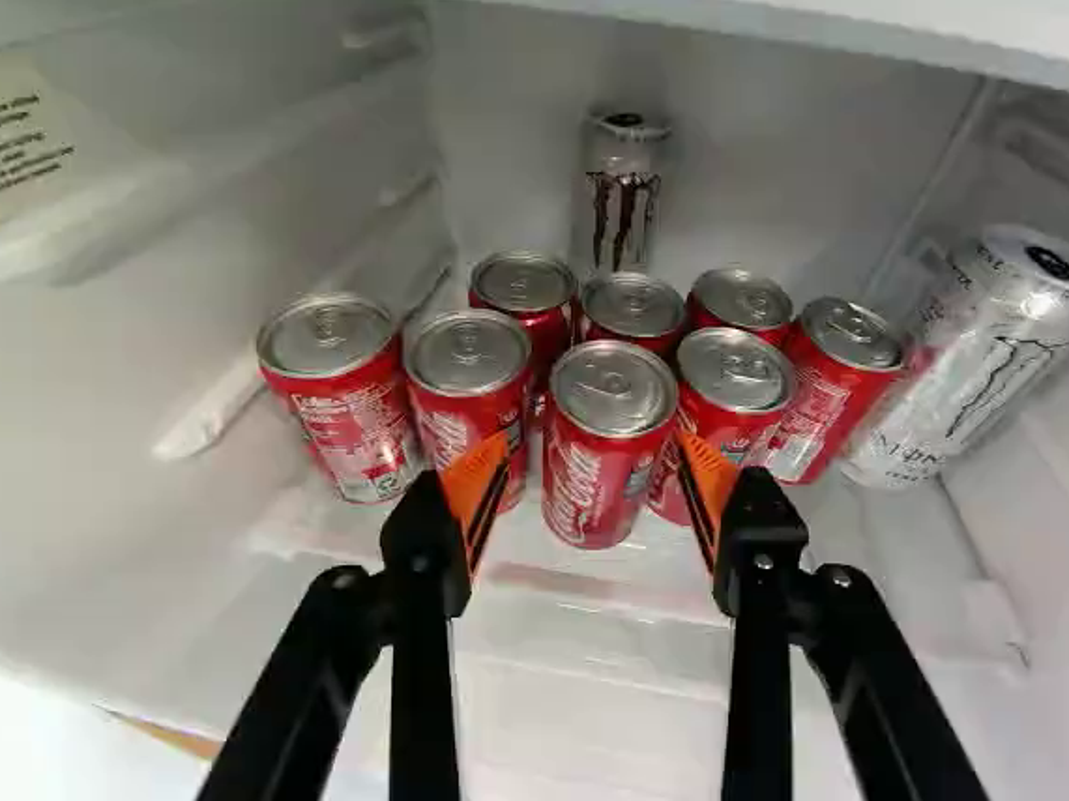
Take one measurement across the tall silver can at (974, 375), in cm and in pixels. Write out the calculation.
Actual span ~ 14.2 cm
Edges: (916, 482), (1051, 238)
Apparent span = sqrt((1051 - 916)**2 + (482 - 238)**2) = 279 px
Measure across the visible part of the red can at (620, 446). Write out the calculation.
Actual span ~ 4.8 cm
Edges: (547, 440), (661, 450)
Apparent span = sqrt((661 - 547)**2 + (450 - 440)**2) = 114 px
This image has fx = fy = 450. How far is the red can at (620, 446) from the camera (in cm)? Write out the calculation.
Depth = focal length * actual span / apparent span = 450 * 4.8 / 114 = 18.9 cm
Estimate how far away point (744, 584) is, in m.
0.118
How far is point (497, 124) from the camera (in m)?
0.327
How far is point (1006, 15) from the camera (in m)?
0.066
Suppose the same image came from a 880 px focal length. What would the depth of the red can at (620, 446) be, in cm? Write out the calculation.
Depth = focal length * actual span / apparent span = 880 * 4.8 / 114 = 37.1 cm
